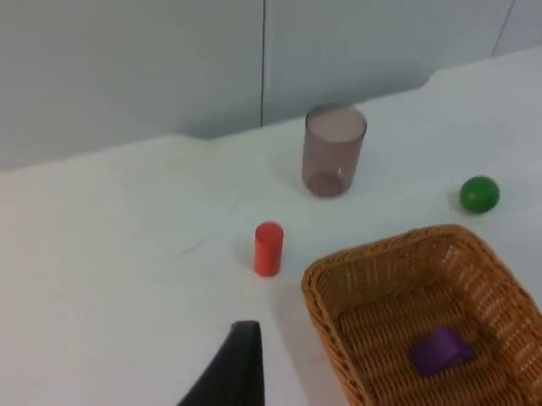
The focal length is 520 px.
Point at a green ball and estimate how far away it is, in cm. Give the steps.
Location: (480, 194)
Edge pixels: (479, 176), (479, 212)
Size in the image = 212 - 176 = 36 px
Physical size ~ 4.5 cm
Distance = focal length * physical size / size in the image = 520 * 4.5 / 36 = 65.0 cm
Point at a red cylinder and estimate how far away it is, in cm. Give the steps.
Location: (269, 234)
Edge pixels: (255, 248), (281, 249)
Size in the image = sqrt((281 - 255)**2 + (249 - 248)**2) = 26 px
Physical size ~ 2.7 cm
Distance = focal length * physical size / size in the image = 520 * 2.7 / 26 = 54.0 cm
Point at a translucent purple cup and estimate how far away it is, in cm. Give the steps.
Location: (335, 127)
Edge pixels: (330, 197), (337, 105)
Size in the image = sqrt((337 - 330)**2 + (197 - 105)**2) = 92 px
Physical size ~ 11.4 cm
Distance = focal length * physical size / size in the image = 520 * 11.4 / 92 = 64.4 cm
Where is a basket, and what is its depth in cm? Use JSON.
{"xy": [381, 295], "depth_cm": 55.0}
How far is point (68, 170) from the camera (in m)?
0.665
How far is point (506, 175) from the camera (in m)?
0.693
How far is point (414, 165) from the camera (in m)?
0.699
